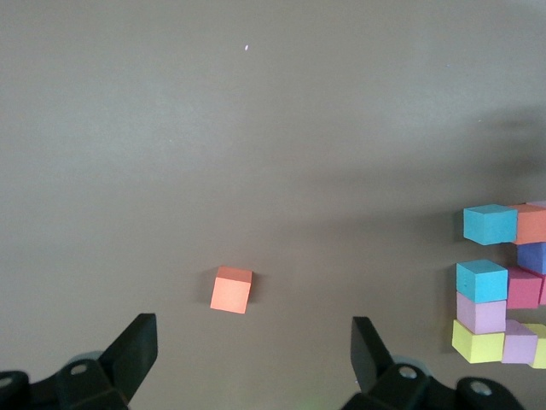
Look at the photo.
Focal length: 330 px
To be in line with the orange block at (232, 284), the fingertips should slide 6.6 cm to the left.
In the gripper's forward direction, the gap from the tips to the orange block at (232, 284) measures 40.8 cm.
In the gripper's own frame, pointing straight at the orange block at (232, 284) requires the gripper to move down.
